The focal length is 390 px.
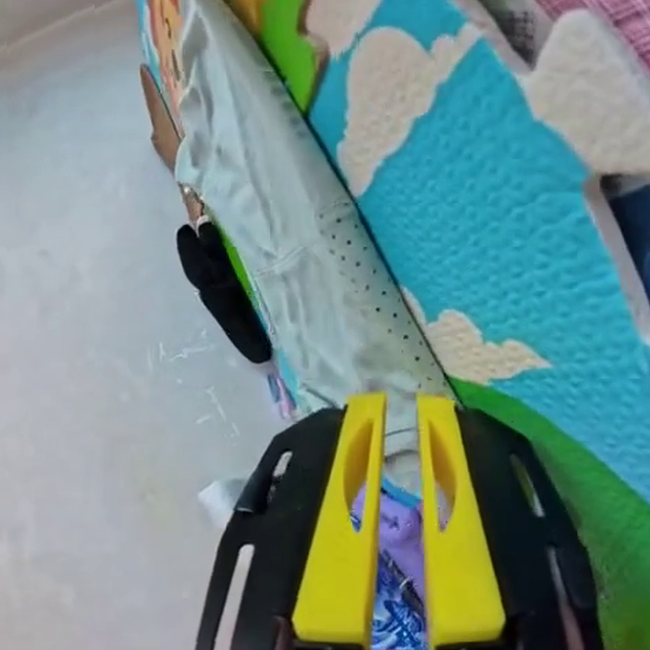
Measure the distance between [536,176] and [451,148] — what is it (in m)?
0.03

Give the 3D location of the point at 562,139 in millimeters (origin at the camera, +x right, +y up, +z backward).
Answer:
(46, 40, -66)

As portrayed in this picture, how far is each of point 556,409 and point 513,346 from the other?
0.02 meters

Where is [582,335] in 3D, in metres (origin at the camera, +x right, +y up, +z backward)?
(0.062, -0.001, -0.081)

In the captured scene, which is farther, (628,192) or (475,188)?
(475,188)

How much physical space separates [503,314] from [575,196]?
0.04m

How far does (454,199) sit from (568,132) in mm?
41

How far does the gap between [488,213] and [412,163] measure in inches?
1.25

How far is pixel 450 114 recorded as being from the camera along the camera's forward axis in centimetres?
9.0

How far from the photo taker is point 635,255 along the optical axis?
0.07m

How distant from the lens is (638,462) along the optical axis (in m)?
0.07

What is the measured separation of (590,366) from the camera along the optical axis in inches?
3.22

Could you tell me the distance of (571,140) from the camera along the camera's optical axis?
0.06 m

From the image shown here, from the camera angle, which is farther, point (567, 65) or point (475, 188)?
point (475, 188)

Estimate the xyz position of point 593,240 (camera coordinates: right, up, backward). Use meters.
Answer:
(0.055, 0.020, -0.069)

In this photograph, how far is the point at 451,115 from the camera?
89 millimetres

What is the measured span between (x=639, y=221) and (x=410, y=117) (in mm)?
68

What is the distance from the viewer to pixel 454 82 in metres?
0.08

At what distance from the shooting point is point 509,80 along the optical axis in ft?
0.23

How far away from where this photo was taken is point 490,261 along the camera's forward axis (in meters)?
0.10
